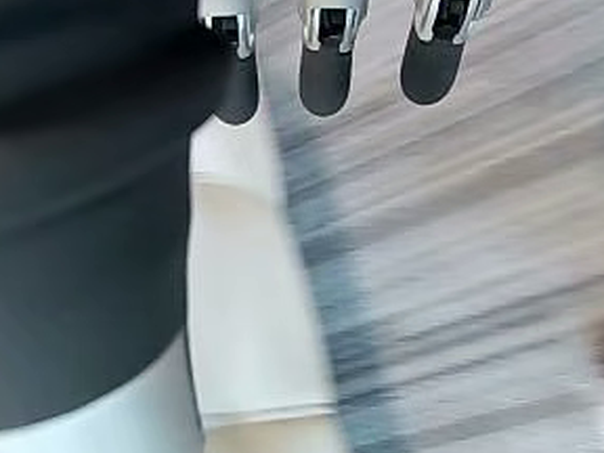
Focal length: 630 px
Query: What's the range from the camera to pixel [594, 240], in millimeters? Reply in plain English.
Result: Estimated at 558 mm.
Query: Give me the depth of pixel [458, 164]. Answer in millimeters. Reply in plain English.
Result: It's roughly 613 mm from the lens.
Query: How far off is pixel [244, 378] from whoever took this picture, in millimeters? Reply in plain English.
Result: About 488 mm from the camera.
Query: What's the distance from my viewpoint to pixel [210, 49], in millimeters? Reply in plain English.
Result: Depth: 61 mm.
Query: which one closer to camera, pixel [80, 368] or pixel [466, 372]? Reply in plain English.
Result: Pretty sure it's pixel [80, 368].
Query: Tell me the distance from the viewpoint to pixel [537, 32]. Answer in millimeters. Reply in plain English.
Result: 592 mm or so.
